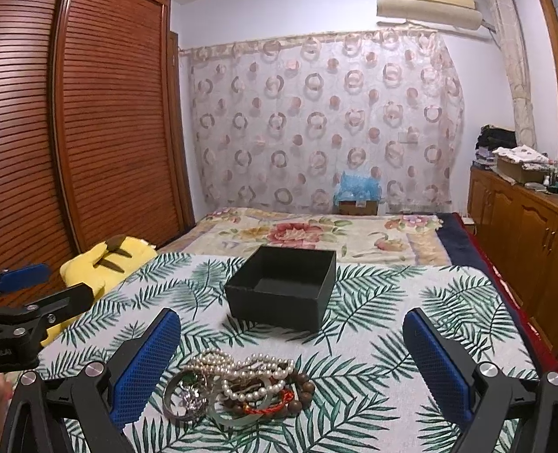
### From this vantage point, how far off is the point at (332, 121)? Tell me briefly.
The point at (332, 121) sits 205cm from the camera.

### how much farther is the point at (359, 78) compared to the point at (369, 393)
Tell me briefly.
The depth of the point at (359, 78) exceeds that of the point at (369, 393) by 164cm.

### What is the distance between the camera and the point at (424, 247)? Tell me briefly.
The point at (424, 247) has a depth from the camera of 111cm.

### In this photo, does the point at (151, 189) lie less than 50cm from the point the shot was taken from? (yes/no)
No.

